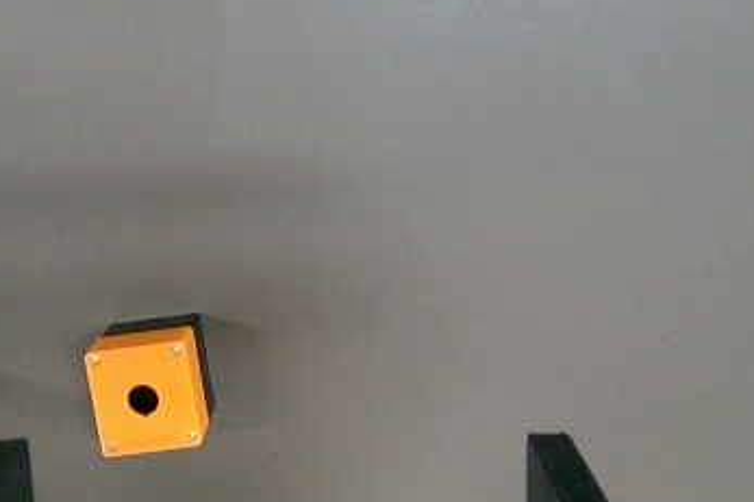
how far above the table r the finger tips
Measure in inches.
Around 18.4 inches

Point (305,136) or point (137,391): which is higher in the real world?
Point (137,391)

